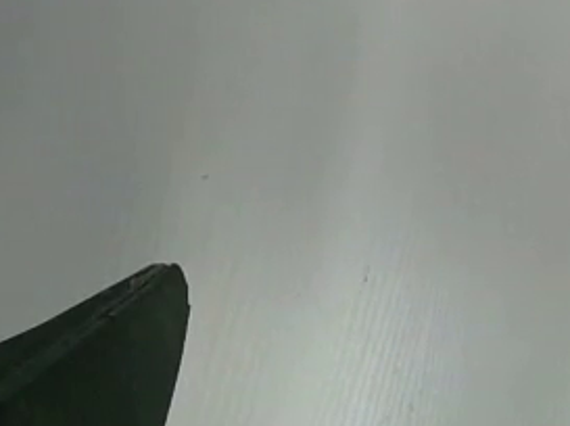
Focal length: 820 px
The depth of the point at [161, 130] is 34.7 centimeters.
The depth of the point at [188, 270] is 35.4 centimeters.
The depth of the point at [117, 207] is 34.5 centimeters.
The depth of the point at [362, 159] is 36.8 centimeters.
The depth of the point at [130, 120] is 34.4 centimeters.
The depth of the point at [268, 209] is 36.0 centimeters.
